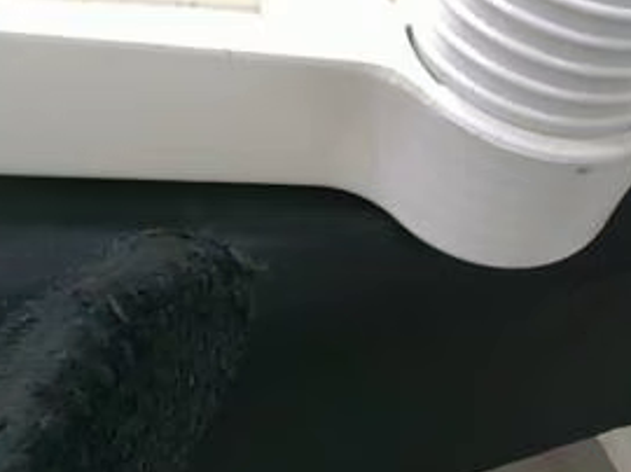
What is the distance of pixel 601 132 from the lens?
0.530ft

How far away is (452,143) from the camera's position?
166mm

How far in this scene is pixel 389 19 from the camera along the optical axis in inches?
6.78

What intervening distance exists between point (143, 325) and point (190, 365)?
1.1 centimetres

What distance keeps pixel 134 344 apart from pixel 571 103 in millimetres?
100

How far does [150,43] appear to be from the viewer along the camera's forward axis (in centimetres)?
16.1

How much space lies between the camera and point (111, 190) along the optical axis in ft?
0.62

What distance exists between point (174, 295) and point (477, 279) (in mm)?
125

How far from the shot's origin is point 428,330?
0.20 metres

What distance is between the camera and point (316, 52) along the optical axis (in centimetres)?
16.4

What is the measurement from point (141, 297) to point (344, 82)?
0.316 feet

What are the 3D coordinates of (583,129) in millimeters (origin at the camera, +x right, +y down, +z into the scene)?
(46, -18, 159)

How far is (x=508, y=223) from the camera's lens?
177mm

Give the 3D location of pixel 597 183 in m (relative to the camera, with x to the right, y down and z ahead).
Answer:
(0.052, -0.009, 0.170)

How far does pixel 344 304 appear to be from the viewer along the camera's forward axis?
191mm

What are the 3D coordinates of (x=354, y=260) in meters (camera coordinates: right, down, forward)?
(0.008, 0.005, 0.188)
